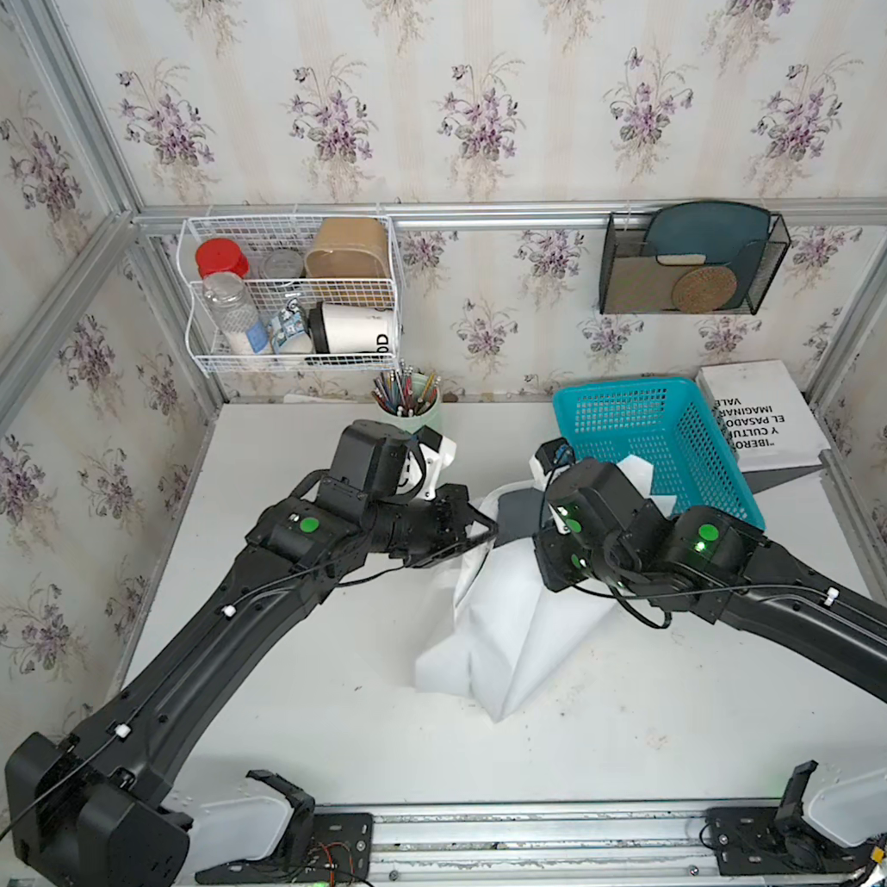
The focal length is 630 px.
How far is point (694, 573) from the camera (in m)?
0.47
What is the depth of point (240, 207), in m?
0.97
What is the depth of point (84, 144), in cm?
85.5
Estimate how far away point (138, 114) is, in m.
0.87
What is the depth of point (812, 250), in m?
1.05
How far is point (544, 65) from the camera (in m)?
0.84
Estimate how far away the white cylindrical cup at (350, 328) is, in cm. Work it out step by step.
Opposite edges: (306, 328), (393, 328)
Physical size ≈ 12.8 cm
Apparent size = 393 - 306 = 87 px
Distance = focal length · physical size / apparent size = 630 · 12.8 / 87 = 92.7 cm
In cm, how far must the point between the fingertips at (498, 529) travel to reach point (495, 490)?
4.7
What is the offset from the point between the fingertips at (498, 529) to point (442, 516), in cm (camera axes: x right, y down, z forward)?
-5.8, -2.3, -8.0
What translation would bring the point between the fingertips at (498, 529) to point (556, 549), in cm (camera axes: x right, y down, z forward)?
5.9, 1.1, -8.9
